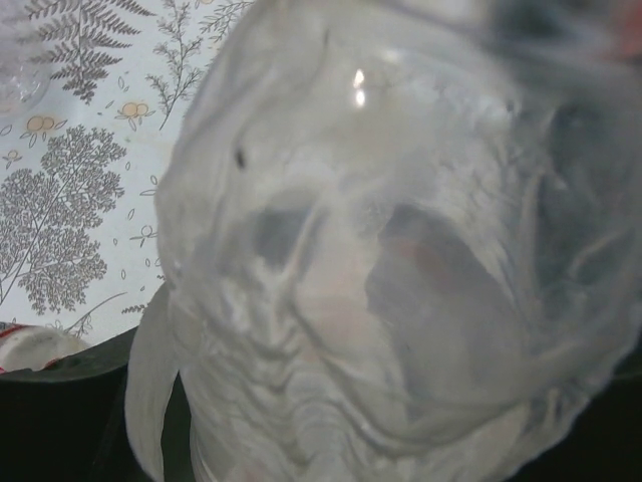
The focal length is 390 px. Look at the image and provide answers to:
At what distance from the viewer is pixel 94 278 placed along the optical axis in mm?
234

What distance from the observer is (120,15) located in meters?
0.28

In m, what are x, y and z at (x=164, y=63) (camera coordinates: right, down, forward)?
(-0.104, -0.126, 0.273)

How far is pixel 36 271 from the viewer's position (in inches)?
9.14

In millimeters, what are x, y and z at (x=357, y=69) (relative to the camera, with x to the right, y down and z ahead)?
(28, -108, 243)

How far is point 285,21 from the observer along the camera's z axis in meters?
0.25

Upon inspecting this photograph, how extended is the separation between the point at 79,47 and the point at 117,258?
155mm

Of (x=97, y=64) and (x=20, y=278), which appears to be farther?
(x=97, y=64)

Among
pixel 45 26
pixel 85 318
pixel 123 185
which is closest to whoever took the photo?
pixel 85 318

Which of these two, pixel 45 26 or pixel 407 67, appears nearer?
pixel 407 67

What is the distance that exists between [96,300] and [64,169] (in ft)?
0.29

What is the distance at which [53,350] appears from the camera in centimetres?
22.2

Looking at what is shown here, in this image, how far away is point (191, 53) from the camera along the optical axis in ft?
0.91

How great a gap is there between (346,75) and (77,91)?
0.18m

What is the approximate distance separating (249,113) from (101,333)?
0.15 m

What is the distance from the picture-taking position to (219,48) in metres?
0.28

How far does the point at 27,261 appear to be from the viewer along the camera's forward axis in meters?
0.23

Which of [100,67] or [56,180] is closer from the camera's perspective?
[56,180]

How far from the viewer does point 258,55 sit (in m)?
0.24

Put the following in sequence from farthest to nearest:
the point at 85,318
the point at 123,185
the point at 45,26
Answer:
the point at 45,26 > the point at 123,185 > the point at 85,318

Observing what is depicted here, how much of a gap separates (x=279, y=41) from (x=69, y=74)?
0.15 meters

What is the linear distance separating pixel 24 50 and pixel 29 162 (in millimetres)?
83

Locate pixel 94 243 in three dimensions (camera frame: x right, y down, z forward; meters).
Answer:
(-0.134, -0.001, 0.239)
